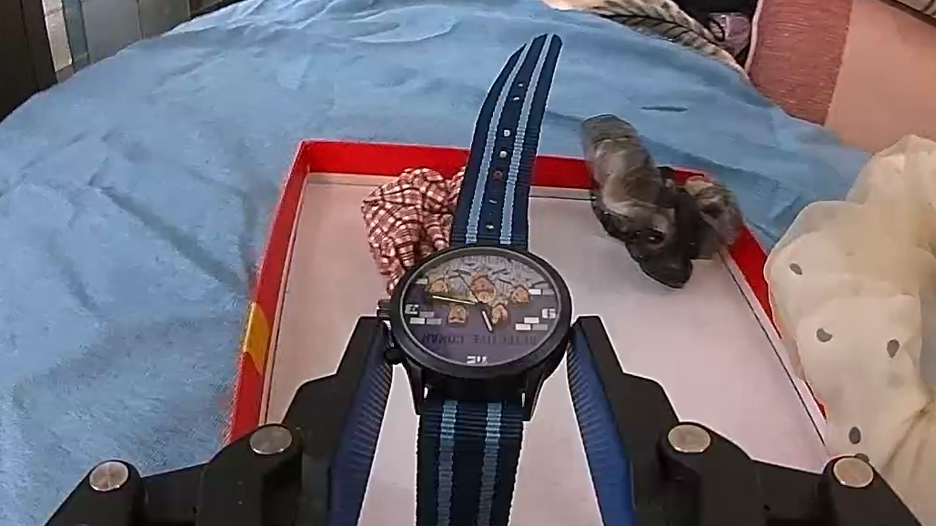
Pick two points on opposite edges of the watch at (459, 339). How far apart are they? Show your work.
True span ≈ 3.6 cm
Endpoints: (393, 342), (567, 335)
Apparent span = √((567 - 393)² + (342 - 335)²) = 174 px
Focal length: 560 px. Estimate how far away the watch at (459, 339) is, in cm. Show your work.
Depth = focal length · true span / apparent span = 560 · 3.6 / 174 = 11.6 cm
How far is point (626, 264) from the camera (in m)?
0.304
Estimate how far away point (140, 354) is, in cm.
20.9
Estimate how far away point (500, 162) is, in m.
0.159
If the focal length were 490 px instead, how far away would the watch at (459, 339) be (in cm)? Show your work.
Depth = focal length · true span / apparent span = 490 · 3.6 / 174 = 10.1 cm
